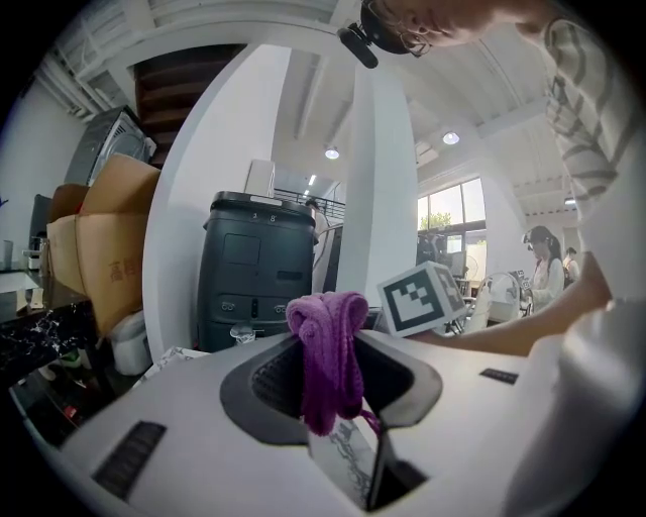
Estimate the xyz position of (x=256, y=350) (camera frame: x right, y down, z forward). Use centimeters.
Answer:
(-3.7, 5.2, 7.2)

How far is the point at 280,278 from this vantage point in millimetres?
661

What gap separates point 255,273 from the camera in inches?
24.35

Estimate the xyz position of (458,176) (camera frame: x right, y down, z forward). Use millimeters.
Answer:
(4294, -2584, 3634)

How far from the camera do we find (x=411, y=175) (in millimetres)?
504

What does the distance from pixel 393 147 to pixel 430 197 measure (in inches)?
248.91

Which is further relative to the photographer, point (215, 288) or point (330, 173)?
point (330, 173)

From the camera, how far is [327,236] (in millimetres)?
1104

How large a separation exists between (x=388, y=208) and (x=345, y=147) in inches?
215.92

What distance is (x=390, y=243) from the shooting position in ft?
1.532

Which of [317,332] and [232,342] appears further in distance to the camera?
[232,342]

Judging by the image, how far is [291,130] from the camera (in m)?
3.989

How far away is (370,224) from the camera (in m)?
0.458

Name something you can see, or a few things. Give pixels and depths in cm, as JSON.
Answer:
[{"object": "cloth", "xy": [329, 349], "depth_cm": 8.6}]

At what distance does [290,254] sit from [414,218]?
1.746 feet

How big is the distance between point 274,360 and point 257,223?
25.44 inches

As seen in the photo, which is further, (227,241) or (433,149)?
(433,149)

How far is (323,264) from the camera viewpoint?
108.1 cm
